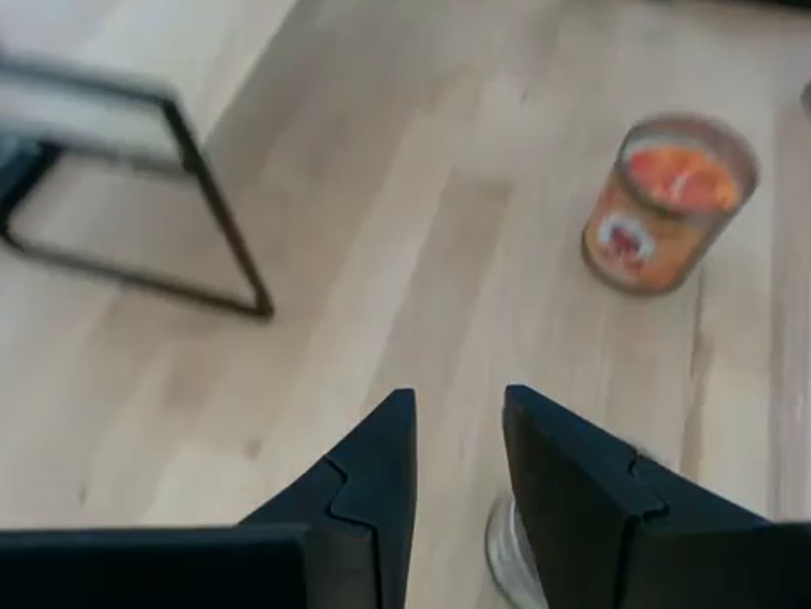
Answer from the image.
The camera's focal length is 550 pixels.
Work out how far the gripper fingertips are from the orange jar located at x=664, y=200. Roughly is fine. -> It's 0.24 metres.
